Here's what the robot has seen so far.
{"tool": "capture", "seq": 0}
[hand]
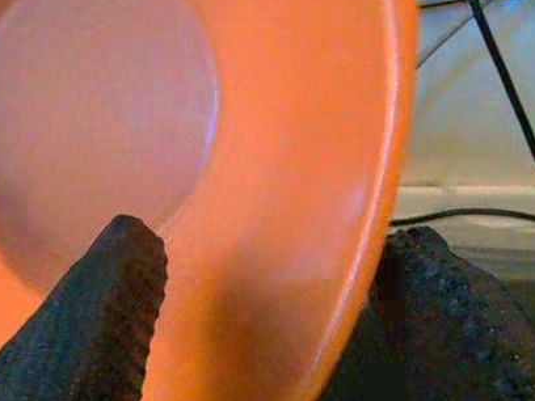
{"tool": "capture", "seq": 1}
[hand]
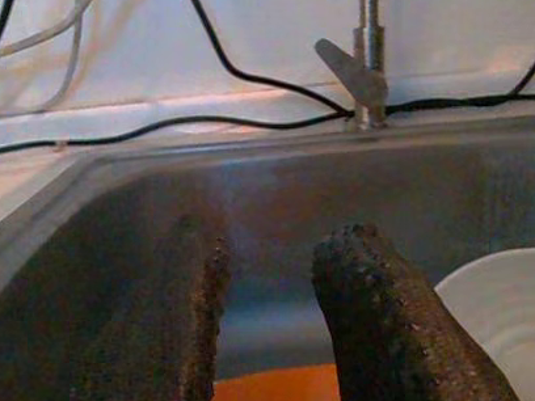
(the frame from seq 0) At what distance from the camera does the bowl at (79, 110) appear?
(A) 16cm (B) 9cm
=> (A) 16cm
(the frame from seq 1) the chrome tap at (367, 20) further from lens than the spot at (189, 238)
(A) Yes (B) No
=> (A) Yes
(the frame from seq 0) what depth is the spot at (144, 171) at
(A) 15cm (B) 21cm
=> (A) 15cm
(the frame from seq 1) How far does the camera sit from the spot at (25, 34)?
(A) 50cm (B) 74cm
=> (A) 50cm
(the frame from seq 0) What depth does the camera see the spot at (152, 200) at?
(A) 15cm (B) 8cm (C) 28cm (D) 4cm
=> (A) 15cm
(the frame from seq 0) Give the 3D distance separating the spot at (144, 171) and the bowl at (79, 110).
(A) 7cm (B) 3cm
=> (B) 3cm
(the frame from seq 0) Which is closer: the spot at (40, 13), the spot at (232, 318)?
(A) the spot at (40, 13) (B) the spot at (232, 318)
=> (B) the spot at (232, 318)
